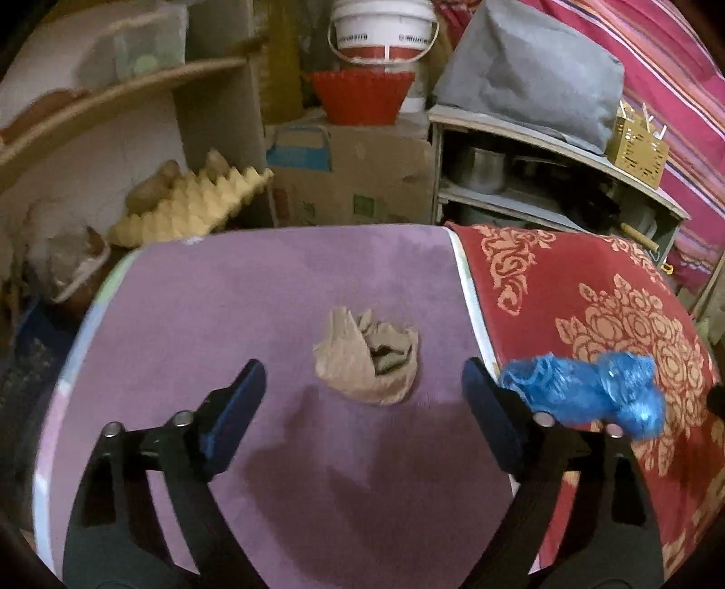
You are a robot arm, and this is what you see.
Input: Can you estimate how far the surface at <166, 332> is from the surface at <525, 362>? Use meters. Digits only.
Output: 0.248
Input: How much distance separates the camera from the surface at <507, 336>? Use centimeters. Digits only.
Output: 17.3
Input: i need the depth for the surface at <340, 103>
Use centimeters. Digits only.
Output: 48.3
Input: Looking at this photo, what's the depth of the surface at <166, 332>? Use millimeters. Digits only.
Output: 177
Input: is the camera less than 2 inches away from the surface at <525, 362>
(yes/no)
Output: no
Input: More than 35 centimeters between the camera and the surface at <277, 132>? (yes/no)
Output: yes
